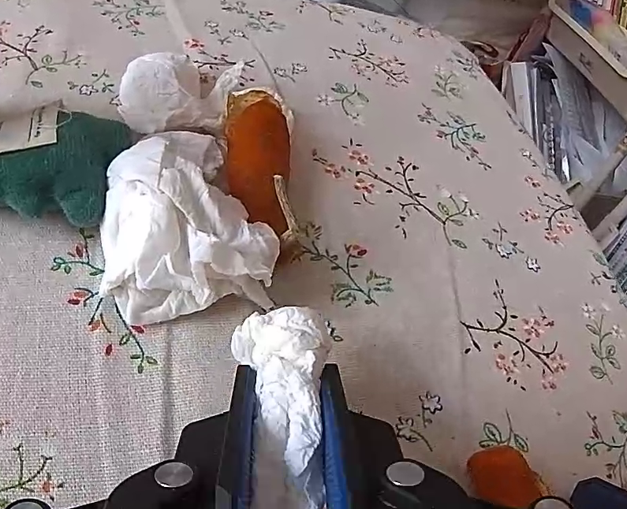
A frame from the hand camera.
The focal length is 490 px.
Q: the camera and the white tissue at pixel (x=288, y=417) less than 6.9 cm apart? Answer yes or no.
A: no
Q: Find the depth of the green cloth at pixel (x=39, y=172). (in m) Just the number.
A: 0.138
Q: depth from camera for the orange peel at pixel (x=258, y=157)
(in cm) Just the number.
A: 18.4
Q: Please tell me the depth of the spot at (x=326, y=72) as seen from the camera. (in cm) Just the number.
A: 27.4
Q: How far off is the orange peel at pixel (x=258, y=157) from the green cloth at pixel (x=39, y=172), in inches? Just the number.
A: 3.2
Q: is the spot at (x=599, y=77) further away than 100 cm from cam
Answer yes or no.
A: no
